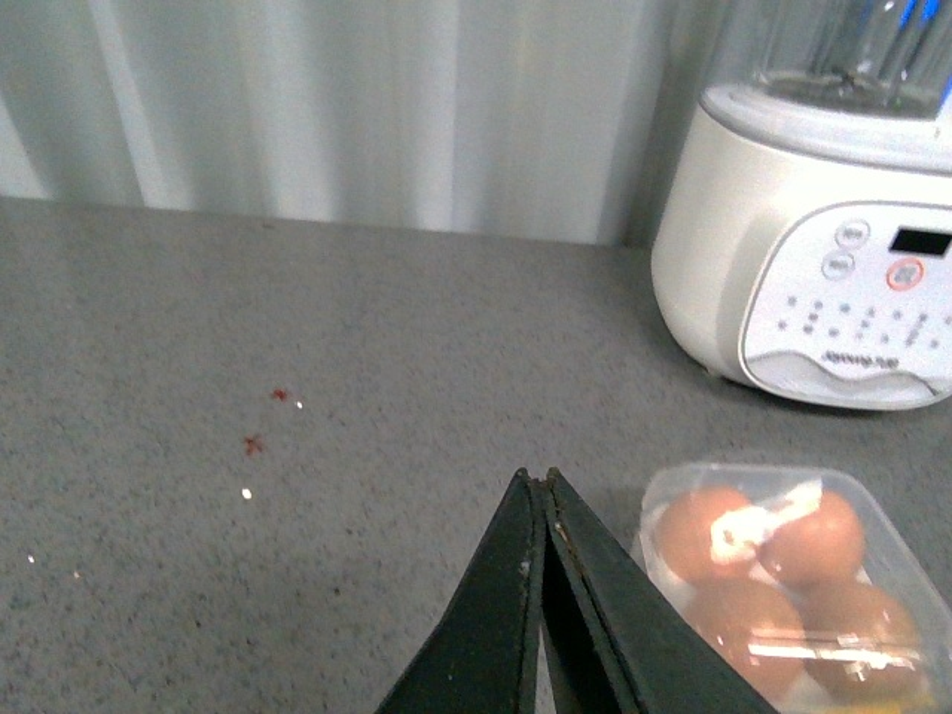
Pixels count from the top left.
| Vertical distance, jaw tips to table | 15.7 cm. |
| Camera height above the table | 23.0 cm. |
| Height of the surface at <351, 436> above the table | 0.0 cm. |
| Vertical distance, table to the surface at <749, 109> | 17.3 cm. |
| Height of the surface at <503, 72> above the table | 16.1 cm. |
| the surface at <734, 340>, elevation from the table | 4.9 cm. |
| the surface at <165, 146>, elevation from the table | 7.3 cm. |
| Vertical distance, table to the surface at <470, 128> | 11.1 cm. |
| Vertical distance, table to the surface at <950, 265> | 11.6 cm. |
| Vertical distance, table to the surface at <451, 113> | 12.3 cm. |
